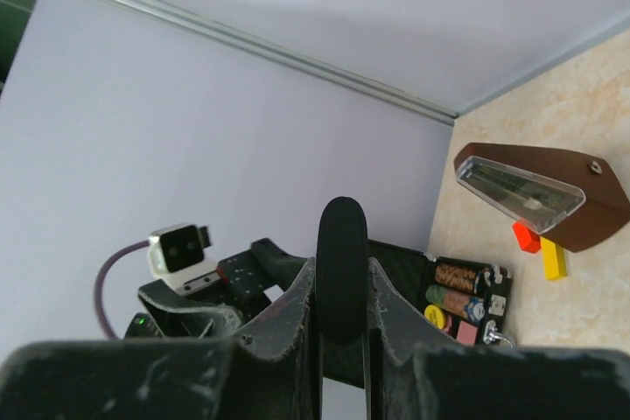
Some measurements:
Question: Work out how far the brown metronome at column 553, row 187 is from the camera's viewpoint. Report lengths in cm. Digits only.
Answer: 43.1

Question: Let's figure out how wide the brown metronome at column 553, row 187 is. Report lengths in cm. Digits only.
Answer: 10.6

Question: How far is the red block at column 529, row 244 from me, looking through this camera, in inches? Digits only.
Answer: 21.7

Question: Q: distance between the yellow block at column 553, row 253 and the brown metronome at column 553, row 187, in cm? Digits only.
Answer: 12.9

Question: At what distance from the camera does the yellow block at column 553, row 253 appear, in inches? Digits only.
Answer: 20.4

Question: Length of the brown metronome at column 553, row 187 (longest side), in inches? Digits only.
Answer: 7.6

